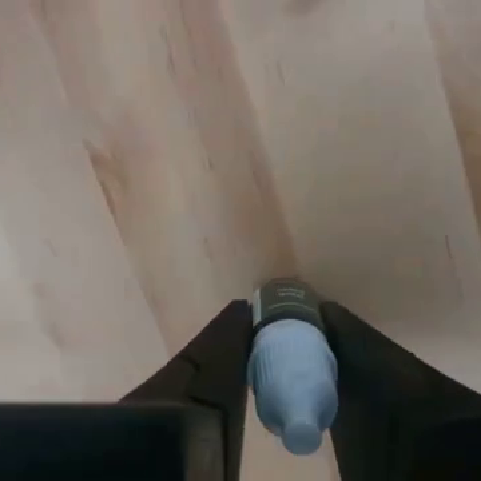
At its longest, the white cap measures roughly 24 mm.
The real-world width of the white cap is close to 15 mm.
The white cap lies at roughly 78 mm from the camera.
